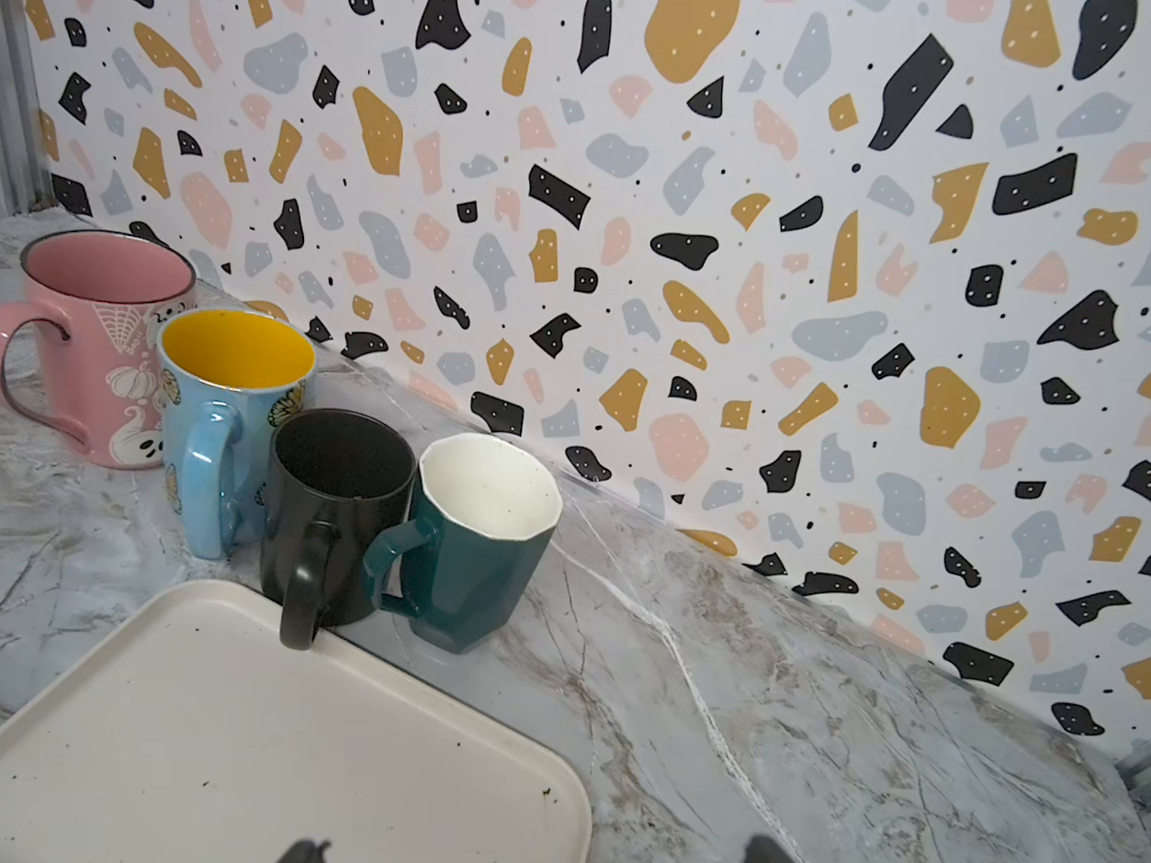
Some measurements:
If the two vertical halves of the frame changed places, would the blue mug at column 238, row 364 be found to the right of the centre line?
yes
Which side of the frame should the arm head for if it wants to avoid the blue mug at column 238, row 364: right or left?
right
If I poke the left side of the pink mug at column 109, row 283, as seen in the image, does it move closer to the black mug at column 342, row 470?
yes
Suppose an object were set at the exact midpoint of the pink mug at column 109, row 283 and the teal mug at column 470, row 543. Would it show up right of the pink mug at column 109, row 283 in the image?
yes
